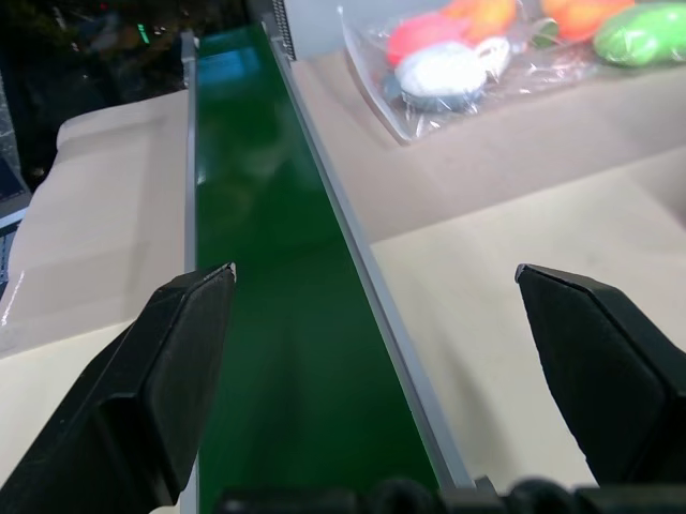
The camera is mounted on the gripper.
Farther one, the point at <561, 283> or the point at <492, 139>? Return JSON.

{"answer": "point at <492, 139>"}

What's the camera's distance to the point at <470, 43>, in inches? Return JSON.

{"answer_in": 15.6}

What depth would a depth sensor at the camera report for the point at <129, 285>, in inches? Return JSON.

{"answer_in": 11.9}

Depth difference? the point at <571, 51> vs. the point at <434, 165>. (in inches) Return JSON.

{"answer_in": 2.5}

